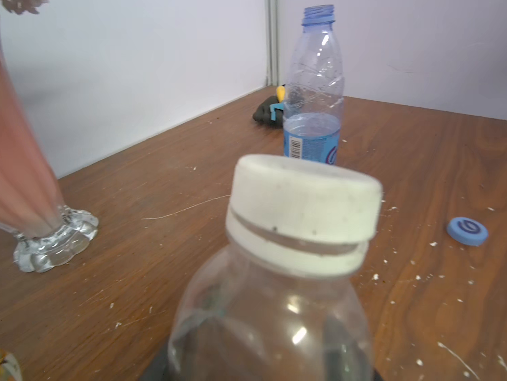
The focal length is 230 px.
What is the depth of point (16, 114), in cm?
20.6
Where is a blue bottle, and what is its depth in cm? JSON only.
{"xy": [315, 80], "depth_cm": 23.7}
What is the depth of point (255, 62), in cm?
69.1
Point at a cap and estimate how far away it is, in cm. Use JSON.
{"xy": [466, 230], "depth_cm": 24.7}
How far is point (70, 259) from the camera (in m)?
0.274
